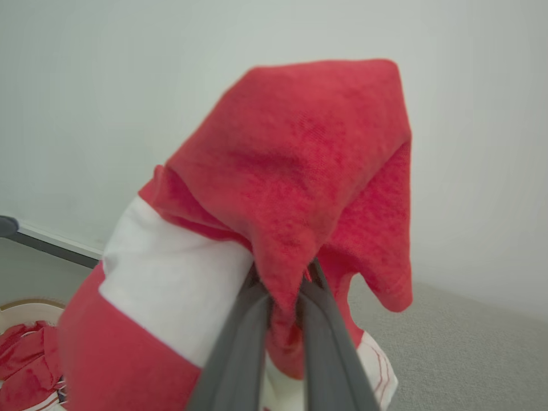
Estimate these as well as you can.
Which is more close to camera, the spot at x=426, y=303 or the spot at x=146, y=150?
The spot at x=426, y=303.
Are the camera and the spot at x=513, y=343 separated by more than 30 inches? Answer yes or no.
No.
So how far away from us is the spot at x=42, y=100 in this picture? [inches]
25.9 inches.
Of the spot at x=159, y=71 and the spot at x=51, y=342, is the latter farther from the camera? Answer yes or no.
No.
